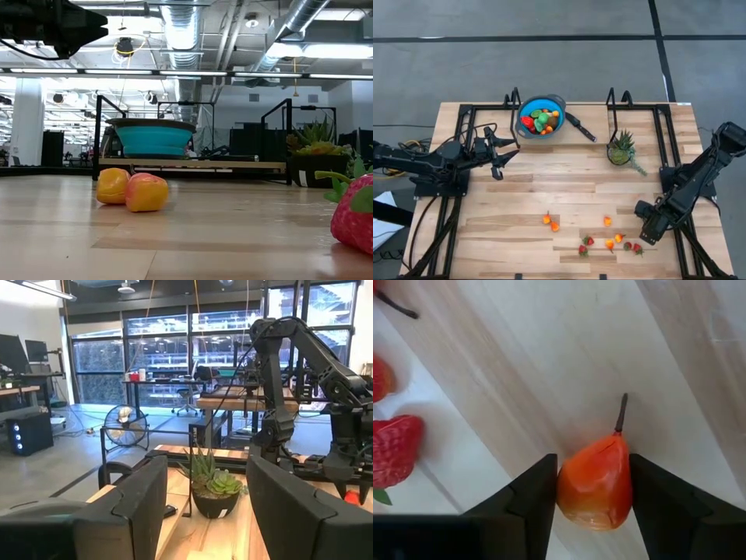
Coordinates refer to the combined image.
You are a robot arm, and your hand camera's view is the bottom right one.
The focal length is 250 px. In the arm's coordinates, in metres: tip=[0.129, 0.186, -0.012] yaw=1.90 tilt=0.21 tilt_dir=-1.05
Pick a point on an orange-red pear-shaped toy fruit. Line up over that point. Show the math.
Orange-red pear-shaped toy fruit: pixel (594, 484)
Going straight down, the gripper lands at: (593, 464)
Gap right in the picture ~ 0.003 m
Gap up in the picture ~ 0.004 m
Picture right, in the arm's axes = (cos(yaw), sin(yaw)) = (cos(1.90), sin(1.90)) = (-0.323, 0.946)
Picture up, in the arm's axes = (-sin(yaw), cos(yaw)) = (-0.946, -0.323)
Move = gap right * picture right + gap up * picture up = 0.003 * (-0.323, 0.946) + 0.004 * (-0.946, -0.323) = (-0.005, 0.002) m
New position = tip + move = (0.129, 0.186) + (-0.005, 0.002) = (0.124, 0.188) m
Distance to move = sqrt((-0.005)**2 + 0.002**2) = 0.005 m
Lined up before moving (within 0.02 m)? 0.005 < 0.02, so yes
